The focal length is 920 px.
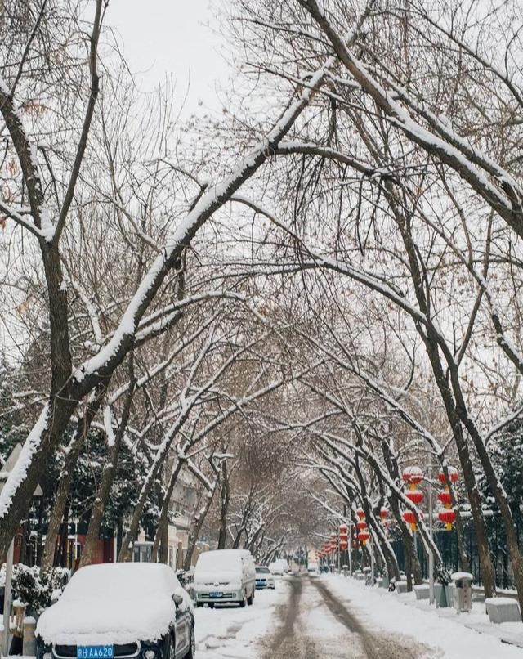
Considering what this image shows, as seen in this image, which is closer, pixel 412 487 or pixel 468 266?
pixel 468 266

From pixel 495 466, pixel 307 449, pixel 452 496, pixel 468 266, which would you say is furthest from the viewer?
pixel 307 449

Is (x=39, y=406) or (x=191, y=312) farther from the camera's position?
(x=39, y=406)

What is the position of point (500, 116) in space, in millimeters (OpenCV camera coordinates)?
(3669, -3268, 14125)

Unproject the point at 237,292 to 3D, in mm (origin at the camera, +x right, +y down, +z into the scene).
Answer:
(-434, -670, 16578)

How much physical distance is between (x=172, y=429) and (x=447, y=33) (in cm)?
1502

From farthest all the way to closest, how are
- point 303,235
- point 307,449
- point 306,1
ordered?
point 307,449 > point 303,235 > point 306,1

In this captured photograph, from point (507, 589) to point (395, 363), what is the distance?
1087 cm

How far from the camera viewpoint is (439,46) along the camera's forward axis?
39.1 ft

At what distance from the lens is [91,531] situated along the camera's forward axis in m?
21.1

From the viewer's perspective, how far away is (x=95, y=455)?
35.7 metres

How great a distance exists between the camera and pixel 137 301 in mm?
11742

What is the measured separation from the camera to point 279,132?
1143cm

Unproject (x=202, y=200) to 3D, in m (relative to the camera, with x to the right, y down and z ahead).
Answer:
(-0.76, -1.65, 11.78)

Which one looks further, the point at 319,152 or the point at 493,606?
the point at 493,606

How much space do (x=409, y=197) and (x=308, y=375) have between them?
15.7 metres

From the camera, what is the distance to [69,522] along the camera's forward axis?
1629 inches

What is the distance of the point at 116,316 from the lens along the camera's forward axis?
22.9 metres

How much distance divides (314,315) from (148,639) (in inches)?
184

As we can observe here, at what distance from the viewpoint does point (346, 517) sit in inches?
2687

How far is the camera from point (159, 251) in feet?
39.3

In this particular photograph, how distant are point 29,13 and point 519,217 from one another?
19.0 ft

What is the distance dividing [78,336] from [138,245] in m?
3.61
